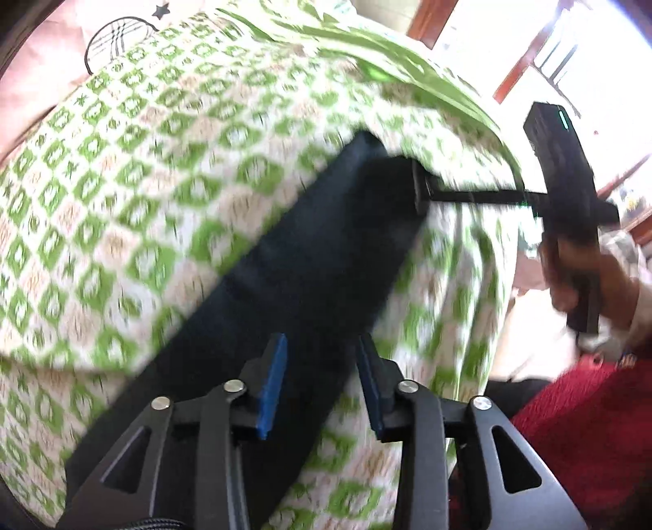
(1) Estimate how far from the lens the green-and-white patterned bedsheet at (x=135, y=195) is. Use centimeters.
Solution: 19 centimeters
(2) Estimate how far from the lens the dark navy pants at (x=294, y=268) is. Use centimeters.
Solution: 19 centimeters
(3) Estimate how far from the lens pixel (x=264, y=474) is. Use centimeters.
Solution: 14 centimeters
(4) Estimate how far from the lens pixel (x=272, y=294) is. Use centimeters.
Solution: 18 centimeters
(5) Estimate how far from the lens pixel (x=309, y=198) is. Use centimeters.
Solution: 22 centimeters
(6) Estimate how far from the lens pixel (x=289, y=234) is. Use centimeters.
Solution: 20 centimeters
